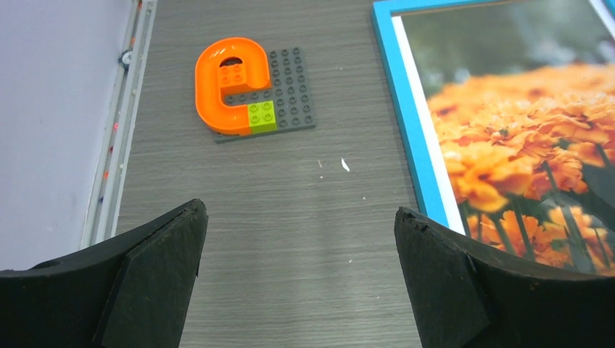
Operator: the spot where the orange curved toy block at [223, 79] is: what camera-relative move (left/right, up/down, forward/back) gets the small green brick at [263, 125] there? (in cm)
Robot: 5.5 cm left, 6.2 cm up, 2.2 cm forward.
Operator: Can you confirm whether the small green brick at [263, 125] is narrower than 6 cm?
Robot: Yes.
